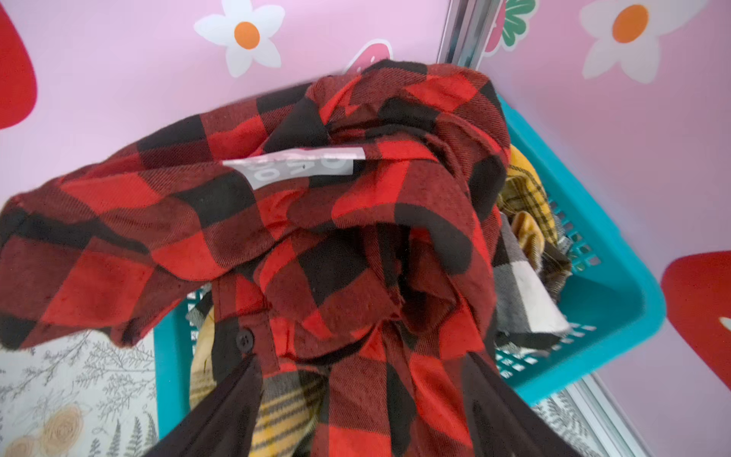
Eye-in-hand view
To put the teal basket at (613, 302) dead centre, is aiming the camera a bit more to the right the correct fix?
yes
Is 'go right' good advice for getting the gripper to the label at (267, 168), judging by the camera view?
no
